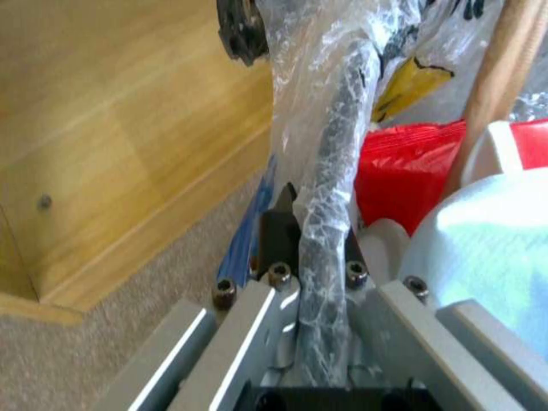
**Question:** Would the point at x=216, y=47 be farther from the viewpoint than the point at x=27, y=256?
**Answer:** yes

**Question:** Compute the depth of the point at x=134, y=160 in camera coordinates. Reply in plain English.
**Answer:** Looks like 30.9 centimeters.

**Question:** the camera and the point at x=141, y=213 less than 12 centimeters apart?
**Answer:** no

